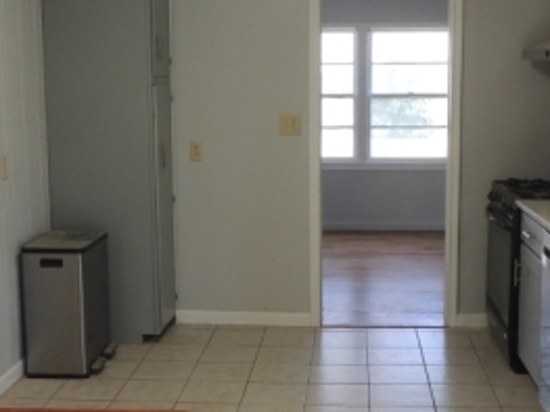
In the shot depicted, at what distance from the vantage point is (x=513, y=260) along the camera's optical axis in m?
4.08

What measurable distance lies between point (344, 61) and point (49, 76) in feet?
14.0

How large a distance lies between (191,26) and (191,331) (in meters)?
1.76

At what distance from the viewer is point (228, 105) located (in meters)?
4.93

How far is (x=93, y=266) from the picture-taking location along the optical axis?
4332 millimetres

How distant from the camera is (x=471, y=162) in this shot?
15.9 ft

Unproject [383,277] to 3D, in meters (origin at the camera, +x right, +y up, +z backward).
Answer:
(0.84, -0.54, -6.51)

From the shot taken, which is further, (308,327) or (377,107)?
(377,107)

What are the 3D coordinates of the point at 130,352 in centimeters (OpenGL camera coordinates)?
(-78, -79, -465)

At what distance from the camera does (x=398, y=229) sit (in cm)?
842

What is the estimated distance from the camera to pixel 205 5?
4.86 m

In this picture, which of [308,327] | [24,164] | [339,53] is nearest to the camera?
[24,164]

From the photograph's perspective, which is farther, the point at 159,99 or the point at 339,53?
the point at 339,53

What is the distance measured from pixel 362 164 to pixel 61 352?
15.4 ft

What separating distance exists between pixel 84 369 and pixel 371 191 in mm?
4660

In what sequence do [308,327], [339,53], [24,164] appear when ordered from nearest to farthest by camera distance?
[24,164] < [308,327] < [339,53]

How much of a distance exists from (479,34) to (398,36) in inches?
141

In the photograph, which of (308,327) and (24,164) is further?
(308,327)

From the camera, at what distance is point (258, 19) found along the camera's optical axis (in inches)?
191

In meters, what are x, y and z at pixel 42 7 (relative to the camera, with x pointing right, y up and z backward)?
(-1.21, 1.04, -4.49)

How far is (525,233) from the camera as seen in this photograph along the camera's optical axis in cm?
391

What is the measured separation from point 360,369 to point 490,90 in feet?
5.71

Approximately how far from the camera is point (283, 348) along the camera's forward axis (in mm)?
4696
